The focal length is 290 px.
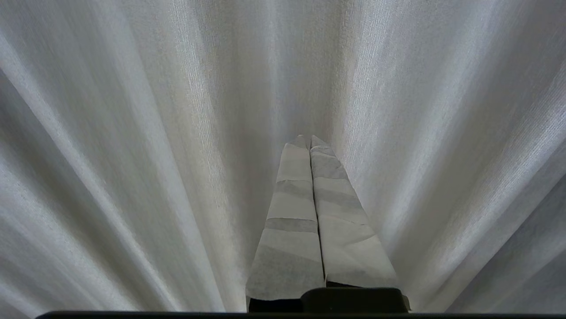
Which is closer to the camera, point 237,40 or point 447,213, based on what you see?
point 237,40

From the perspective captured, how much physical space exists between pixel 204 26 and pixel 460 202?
27.2 cm

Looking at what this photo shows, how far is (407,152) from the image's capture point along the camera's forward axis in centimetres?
26.2

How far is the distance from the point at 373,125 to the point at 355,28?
81 mm

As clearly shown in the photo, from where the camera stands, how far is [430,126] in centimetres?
24.3

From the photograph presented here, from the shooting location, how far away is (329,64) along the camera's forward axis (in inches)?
8.48

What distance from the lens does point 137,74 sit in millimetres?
219

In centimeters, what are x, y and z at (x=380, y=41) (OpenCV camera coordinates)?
(6.9, -8.8, 20.8)

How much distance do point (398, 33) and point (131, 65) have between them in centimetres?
19.7

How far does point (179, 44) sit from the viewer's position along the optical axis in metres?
0.21

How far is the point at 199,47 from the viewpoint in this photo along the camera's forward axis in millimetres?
207

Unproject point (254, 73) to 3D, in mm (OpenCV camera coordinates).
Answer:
(-23, -69, 219)

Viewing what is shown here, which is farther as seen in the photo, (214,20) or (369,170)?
(369,170)

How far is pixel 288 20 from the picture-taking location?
0.650 ft

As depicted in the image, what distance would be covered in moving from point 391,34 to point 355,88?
0.147 feet

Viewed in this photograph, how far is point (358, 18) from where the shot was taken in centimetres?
20.0
